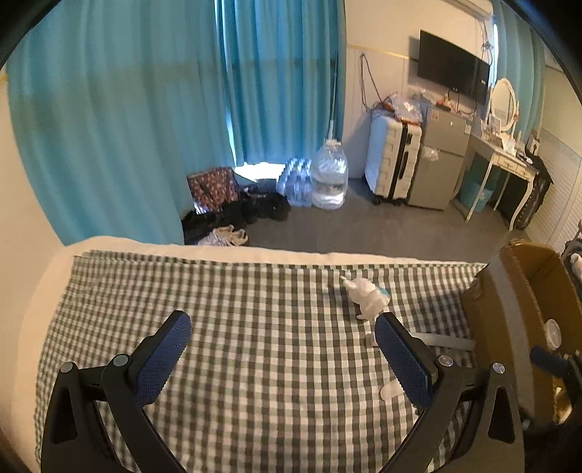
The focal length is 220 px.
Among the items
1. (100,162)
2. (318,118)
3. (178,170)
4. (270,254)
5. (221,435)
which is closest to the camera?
(221,435)

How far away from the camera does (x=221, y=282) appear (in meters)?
0.341

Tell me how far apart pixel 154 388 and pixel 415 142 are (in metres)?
1.601

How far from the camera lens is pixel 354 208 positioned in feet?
4.933

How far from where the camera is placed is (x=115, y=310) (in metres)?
0.303

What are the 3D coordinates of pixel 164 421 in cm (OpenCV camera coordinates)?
(-15.3, 22.5, 19.7)

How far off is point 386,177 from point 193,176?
1.299 m

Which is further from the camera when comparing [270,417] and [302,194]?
[302,194]

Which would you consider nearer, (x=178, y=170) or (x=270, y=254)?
(x=270, y=254)

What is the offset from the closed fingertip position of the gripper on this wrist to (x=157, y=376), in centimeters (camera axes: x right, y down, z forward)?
(-4.9, 1.6, -6.2)

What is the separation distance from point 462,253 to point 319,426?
1.549 metres

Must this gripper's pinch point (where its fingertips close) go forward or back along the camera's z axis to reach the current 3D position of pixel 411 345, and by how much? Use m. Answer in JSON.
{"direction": "back", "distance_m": 0.055}

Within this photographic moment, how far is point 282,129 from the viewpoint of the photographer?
1.664 metres

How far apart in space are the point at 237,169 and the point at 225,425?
6.429 feet

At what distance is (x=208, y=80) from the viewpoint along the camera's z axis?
117.3cm

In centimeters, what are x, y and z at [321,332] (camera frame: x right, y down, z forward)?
(5.4, 11.4, 28.9)

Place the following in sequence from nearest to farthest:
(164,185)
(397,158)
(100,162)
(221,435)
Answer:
(221,435), (100,162), (164,185), (397,158)

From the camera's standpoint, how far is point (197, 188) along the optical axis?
1.369 meters

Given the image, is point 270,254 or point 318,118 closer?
point 270,254

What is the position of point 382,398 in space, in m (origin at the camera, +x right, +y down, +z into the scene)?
(0.127, 0.188, 0.217)

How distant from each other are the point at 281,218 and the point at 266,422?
126.4cm

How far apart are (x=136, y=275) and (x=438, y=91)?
2.110m

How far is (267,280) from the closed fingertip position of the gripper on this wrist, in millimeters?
210

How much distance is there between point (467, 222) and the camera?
1399mm

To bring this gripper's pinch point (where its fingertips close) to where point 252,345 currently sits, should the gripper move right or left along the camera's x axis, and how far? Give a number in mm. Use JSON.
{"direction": "left", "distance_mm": 40}

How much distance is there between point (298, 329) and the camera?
0.294 metres

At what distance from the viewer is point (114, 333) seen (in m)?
0.276
